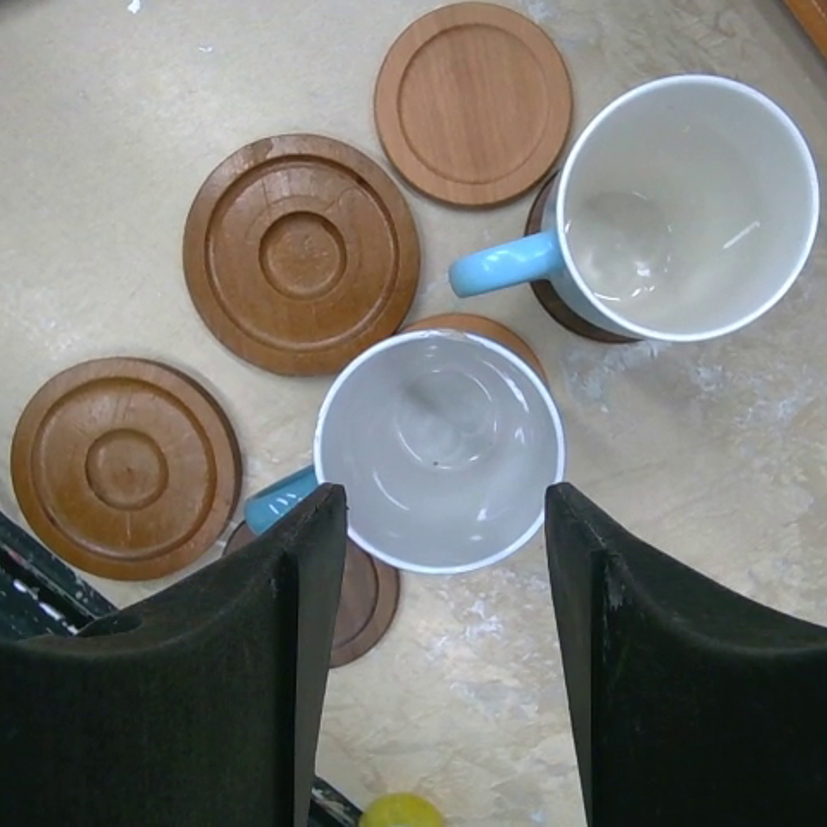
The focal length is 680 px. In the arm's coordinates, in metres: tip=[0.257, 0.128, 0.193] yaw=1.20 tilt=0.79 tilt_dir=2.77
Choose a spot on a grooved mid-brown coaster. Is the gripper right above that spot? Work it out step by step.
Grooved mid-brown coaster: at (298, 240)
Going straight down, the gripper lands at: (448, 421)
Gap right in the image ~ -0.069 m
Gap up in the image ~ 0.084 m
Image right, in the arm's axes = (cos(yaw), sin(yaw)) = (cos(1.20), sin(1.20)) = (0.362, 0.932)
Image up, in the arm's axes = (-sin(yaw), cos(yaw)) = (-0.932, 0.362)
Move = gap right * image right + gap up * image up = -0.069 * (0.362, 0.932) + 0.084 * (-0.932, 0.362) = (-0.103, -0.034) m
Goal = tip + move = (0.257, 0.128) + (-0.103, -0.034) = (0.154, 0.094) m
Distance to move = sqrt((-0.103)**2 + (-0.034)**2) = 0.108 m
Lined up (within 0.02 m)? 0.108 >= 0.02, so no
